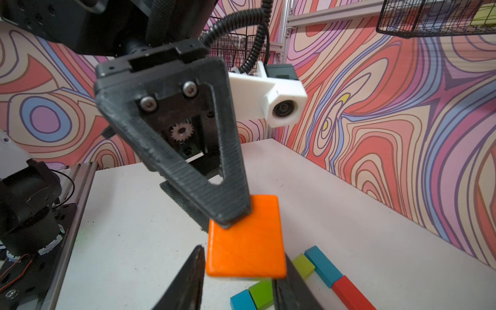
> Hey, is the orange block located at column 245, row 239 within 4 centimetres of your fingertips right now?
Yes.
